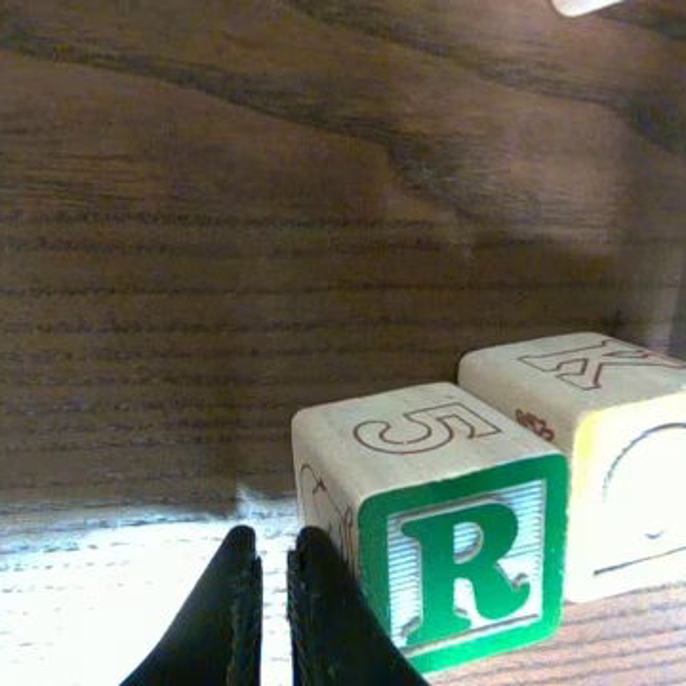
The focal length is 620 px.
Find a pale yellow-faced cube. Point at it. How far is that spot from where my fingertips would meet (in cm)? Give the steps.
Where the fingertips would meet: at (264, 562), depth ≈ 9.5 cm
Pale yellow-faced cube: at (645, 418), depth ≈ 8.4 cm
Ahead = object depth - fingertip depth = 8.4 - 9.5 = -1.1 cm
Right of the fingertips ≈ 5.2 cm
Down from the fingertips ≈ -2.4 cm
Distance = √(ahead² + right² + down²) = √((-1.1)² + 5.2² + (-2.4)²) = 5.8 cm
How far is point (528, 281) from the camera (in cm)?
10.8
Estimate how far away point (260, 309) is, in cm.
9.7
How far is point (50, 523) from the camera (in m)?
0.098
